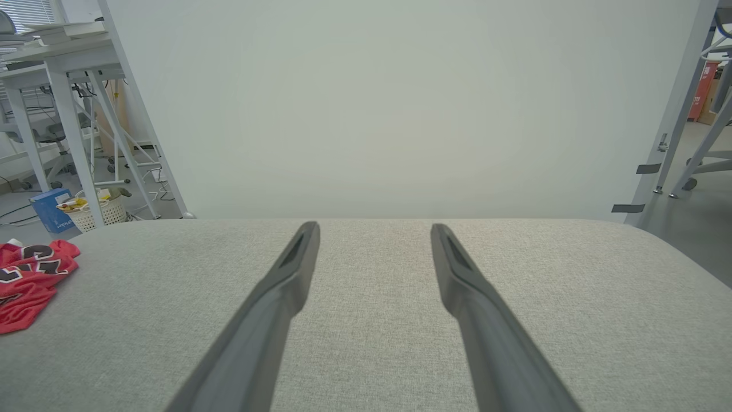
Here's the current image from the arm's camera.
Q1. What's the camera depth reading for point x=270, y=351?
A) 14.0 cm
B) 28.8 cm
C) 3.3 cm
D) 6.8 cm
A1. D

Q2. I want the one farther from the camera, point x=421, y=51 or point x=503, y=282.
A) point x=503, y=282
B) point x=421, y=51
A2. B

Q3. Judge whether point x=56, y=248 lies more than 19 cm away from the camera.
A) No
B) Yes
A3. B

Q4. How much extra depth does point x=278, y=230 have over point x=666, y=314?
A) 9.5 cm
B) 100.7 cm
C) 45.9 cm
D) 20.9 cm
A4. D

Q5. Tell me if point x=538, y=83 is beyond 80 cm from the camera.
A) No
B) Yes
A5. A

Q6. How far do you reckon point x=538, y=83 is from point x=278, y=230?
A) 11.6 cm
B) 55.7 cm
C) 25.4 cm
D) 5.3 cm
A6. B

